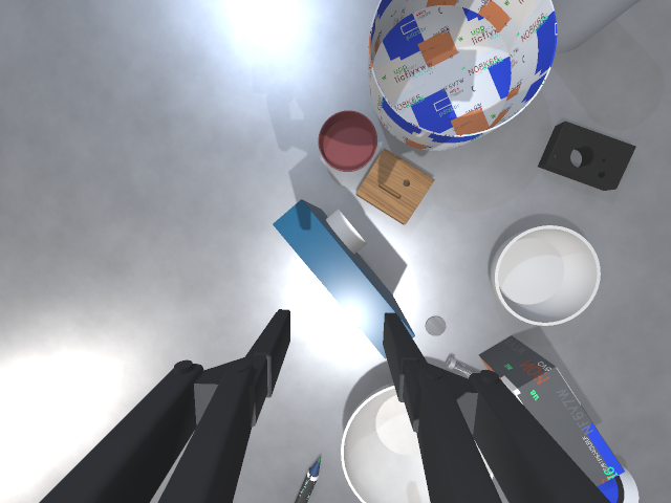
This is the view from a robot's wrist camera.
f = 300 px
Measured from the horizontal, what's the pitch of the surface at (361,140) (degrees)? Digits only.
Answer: 0
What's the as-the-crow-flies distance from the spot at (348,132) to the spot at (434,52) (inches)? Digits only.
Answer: 4.9
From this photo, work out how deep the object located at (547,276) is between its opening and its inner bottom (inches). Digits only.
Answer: 1.3
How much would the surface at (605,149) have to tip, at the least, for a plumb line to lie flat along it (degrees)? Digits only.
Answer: 90
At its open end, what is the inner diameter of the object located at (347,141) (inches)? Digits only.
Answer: 2.5
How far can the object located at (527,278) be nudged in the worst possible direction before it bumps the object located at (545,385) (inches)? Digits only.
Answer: 1.0
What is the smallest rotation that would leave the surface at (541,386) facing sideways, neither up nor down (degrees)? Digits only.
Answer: 90
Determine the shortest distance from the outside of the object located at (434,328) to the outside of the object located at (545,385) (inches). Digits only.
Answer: 2.0
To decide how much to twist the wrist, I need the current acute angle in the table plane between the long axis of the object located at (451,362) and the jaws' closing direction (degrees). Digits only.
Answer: 24
